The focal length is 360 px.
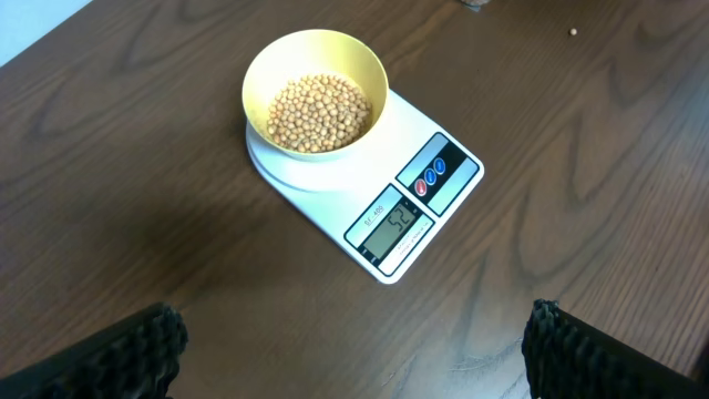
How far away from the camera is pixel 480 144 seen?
37.1cm

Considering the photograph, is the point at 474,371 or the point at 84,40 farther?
the point at 84,40

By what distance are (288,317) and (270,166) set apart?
0.132 metres

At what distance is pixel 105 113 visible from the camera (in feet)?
1.234

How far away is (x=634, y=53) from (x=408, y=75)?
26.8cm

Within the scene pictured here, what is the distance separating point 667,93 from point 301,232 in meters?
0.427

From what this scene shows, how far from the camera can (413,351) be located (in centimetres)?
30.5

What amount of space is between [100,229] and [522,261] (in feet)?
1.297

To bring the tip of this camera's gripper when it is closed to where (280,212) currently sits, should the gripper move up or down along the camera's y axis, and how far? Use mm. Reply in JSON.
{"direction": "up", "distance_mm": 22}

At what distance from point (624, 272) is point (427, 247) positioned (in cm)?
18.4

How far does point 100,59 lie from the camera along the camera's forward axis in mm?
399

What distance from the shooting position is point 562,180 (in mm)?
359

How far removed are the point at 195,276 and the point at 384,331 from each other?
0.176 metres

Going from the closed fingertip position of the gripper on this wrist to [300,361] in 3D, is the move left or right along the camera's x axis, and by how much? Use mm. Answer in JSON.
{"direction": "left", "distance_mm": 47}

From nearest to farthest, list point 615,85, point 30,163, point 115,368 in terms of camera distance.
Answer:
point 115,368 → point 30,163 → point 615,85

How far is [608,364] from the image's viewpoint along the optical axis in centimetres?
6.7

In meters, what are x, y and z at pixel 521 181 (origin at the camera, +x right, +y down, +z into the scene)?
(0.163, -0.019, 0.358)

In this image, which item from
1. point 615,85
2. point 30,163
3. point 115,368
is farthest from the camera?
point 615,85

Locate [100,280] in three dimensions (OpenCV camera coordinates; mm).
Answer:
(-232, 72, 320)

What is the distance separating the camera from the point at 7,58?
396 mm

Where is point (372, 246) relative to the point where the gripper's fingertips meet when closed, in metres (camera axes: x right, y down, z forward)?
(0.014, 0.007, 0.220)

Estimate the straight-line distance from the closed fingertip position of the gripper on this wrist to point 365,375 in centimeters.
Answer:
23.2

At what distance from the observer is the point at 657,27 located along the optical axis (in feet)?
1.400

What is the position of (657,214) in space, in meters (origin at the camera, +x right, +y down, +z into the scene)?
(0.293, 0.014, 0.349)

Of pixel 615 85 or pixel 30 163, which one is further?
pixel 615 85

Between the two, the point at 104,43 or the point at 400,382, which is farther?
the point at 104,43

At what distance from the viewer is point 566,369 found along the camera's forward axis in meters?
0.079
